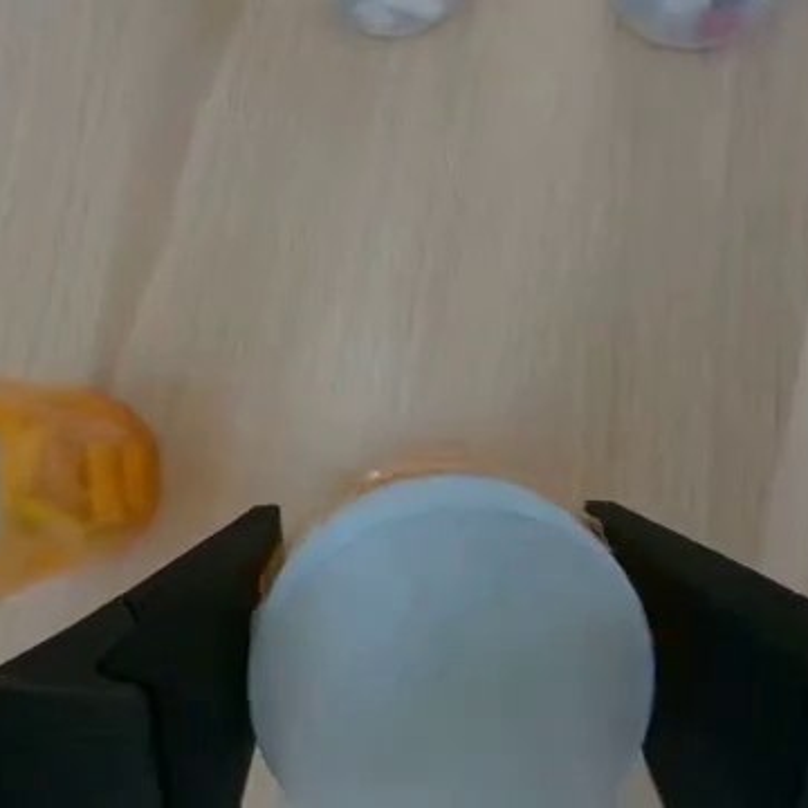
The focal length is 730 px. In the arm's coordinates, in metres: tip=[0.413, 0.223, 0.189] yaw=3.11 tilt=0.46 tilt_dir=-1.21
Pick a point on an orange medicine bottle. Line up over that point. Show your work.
Orange medicine bottle: pixel (452, 654)
Going straight down, the gripper lands at: (431, 539)
Error right in the image ≈ 0.005 m
Error up in the image ≈ -0.007 m
Image right, in the arm's axes = (cos(yaw), sin(yaw)) = (cos(3.11), sin(3.11)) = (-1.000, 0.032)
Image up, in the arm's axes = (-sin(yaw), cos(yaw)) = (-0.032, -1.000)
Move = error right × image right + error up × image up = 0.005 × (-1.000, 0.032) + (-0.007) × (-0.032, -1.000) = (-0.005, 0.007) m
Target = tip + move = (0.413, 0.223) + (-0.005, 0.007) = (0.408, 0.230) m
Length of the move = √((-0.005)² + 0.007²) = 0.009 m
Lined up already (within 0.02 m)? 0.009 < 0.02, so yes
